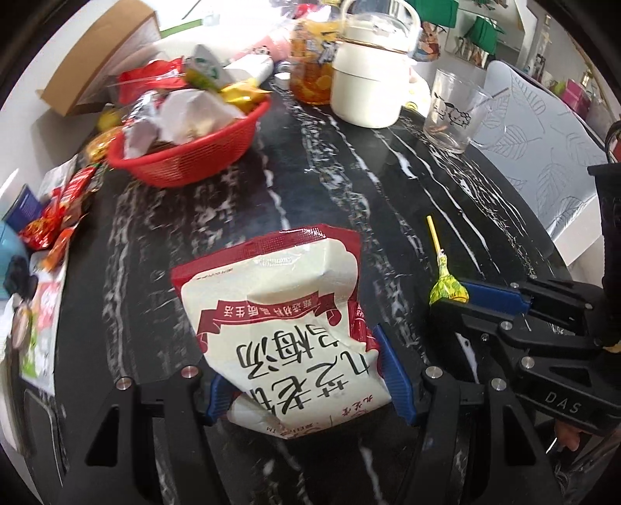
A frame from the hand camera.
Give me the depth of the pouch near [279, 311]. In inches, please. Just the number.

3

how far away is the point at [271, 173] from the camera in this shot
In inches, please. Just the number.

9

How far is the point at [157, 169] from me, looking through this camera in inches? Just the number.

6

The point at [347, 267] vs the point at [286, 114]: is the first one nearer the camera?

Yes

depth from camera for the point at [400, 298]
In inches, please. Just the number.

6

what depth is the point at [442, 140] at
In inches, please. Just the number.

10

